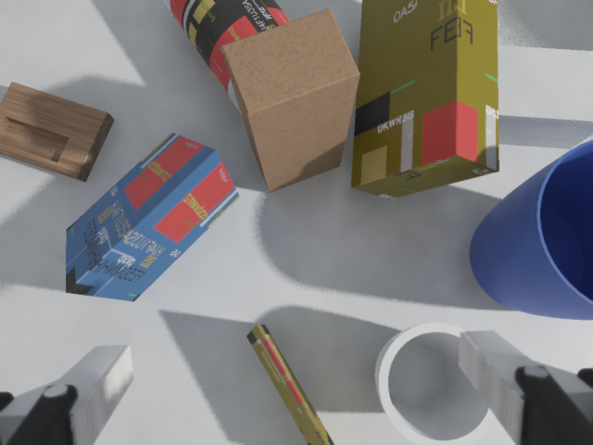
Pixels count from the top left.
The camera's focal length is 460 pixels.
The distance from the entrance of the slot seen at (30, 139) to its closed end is 0.007 meters.
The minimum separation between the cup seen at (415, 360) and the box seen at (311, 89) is 0.114 meters.
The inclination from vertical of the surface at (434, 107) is 34 degrees.
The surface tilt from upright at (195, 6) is 50 degrees.
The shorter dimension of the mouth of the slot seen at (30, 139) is 0.020 meters.
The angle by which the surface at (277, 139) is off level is 90 degrees.
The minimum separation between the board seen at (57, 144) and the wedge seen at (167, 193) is 0.016 meters.
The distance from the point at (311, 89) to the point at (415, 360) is 0.183 meters.
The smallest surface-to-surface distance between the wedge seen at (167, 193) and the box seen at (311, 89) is 0.020 meters.
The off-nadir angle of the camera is 13 degrees.
